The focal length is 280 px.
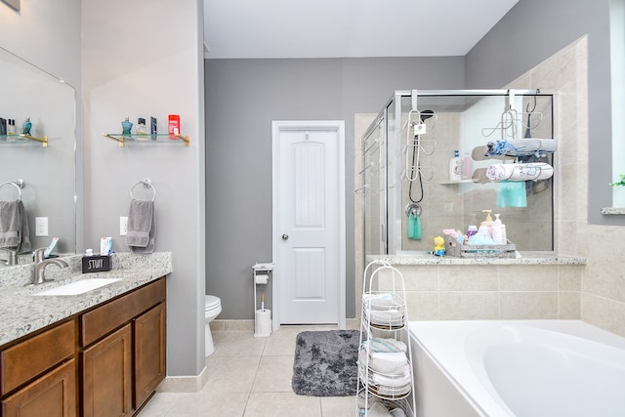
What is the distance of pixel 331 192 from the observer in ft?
9.95

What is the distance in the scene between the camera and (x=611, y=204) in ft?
4.95

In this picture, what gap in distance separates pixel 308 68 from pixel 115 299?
266 cm

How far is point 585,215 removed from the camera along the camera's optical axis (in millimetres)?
1646

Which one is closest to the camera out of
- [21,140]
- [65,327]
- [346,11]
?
[65,327]

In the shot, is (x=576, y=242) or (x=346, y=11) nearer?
(x=576, y=242)

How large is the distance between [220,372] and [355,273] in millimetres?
1534

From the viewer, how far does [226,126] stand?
2959mm

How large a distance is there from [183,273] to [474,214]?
7.02 ft

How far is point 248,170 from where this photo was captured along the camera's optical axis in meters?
2.96

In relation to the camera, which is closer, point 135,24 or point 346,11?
point 135,24

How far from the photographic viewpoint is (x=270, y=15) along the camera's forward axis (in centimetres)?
232

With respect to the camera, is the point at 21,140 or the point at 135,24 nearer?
the point at 21,140

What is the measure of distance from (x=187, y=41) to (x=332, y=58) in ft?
5.12

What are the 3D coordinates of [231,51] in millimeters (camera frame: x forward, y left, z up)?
(2834, 821, 1602)

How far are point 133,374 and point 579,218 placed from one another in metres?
2.75

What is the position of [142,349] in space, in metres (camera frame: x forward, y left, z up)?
(1.63, 1.00, -0.82)

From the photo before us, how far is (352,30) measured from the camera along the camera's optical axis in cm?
253

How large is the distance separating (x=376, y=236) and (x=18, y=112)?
243 cm

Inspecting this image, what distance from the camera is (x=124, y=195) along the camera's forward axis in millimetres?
1899

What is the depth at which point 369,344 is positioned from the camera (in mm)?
1505

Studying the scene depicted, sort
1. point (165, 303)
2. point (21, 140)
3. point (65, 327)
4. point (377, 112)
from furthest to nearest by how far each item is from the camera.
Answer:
point (377, 112) → point (165, 303) → point (21, 140) → point (65, 327)

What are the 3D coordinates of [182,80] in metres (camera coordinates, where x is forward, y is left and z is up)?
(1.91, 0.89, 0.88)
